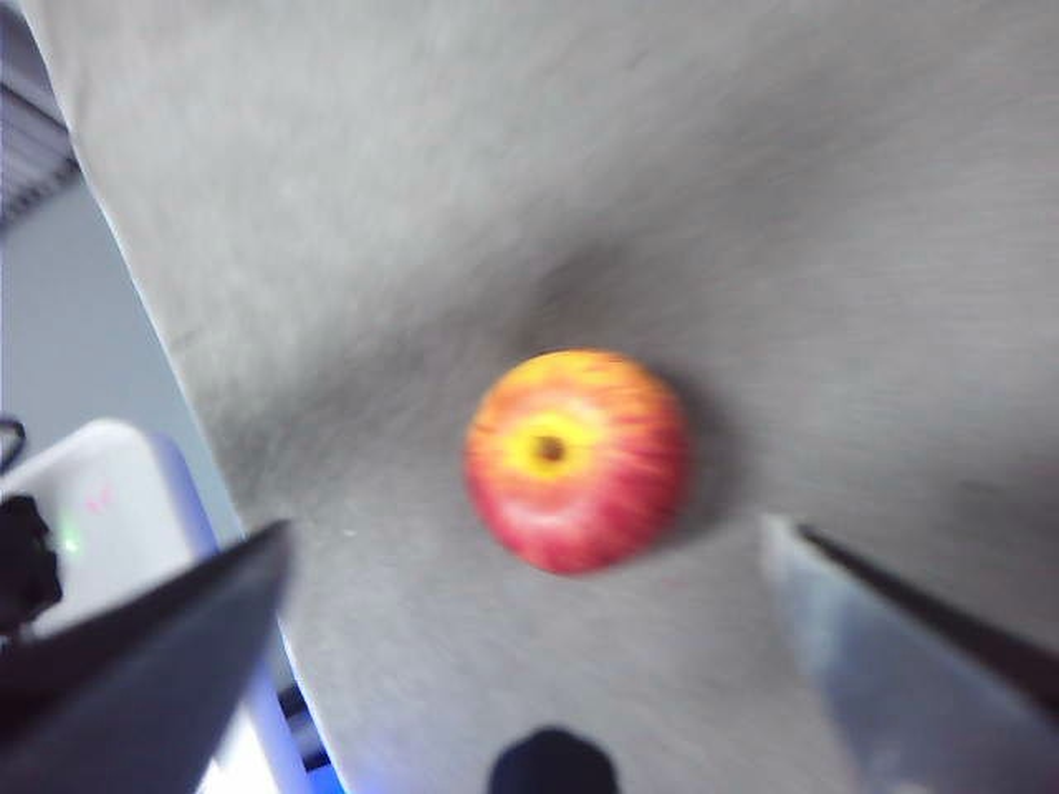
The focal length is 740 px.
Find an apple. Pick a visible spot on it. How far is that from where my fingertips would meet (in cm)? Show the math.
Where the fingertips would meet: at (542, 538), depth ≈ 13.4 cm
Apple: at (579, 445), depth ≈ 23.2 cm
Forward = object depth − fingertip depth = 23.2 − 13.4 = 9.8 cm
Right of the fingertips ≈ 1.2 cm
Down from the fingertips ≈ -1.0 cm
Straight-line distance = √(forward² + right² + down²) = √(9.8² + 1.2² + (-1.0)²) = 9.9 cm
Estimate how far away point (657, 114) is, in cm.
31.8
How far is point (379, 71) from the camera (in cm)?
35.9
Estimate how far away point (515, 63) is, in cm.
34.1
